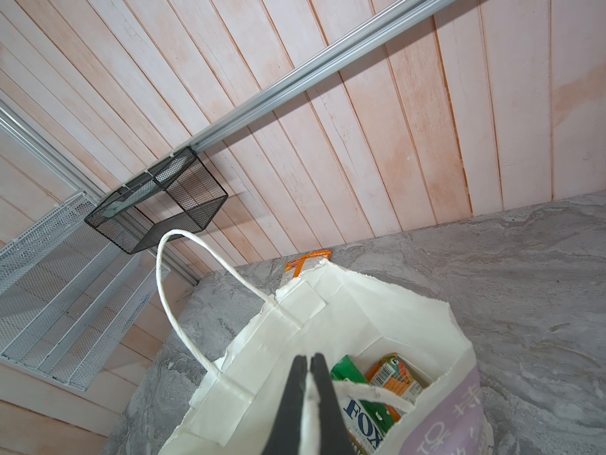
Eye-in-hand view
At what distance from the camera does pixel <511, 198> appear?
From the lens, pixel <511, 198> is about 17.7 inches away.
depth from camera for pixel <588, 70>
From where the picture was taken, pixel <588, 70> is about 12.3 inches away.
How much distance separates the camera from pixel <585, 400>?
Relative to the camera, pixel <585, 400> sits at a depth of 10.8 inches.
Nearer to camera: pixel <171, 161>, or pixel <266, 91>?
Pixel <171, 161> and pixel <266, 91> differ in depth, and the closer of them is pixel <266, 91>.
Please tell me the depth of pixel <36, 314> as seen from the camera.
In this image, the depth of pixel <36, 314> is roughly 24.4 inches.
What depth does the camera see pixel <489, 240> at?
The photo places pixel <489, 240> at a depth of 17.7 inches.
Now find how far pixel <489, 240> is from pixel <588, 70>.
Between pixel <588, 70> and pixel <489, 240>, the distance is 9.9 inches.
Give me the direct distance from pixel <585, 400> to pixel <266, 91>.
As the crow flies, pixel <585, 400> to pixel <266, 91> is 22.0 inches.
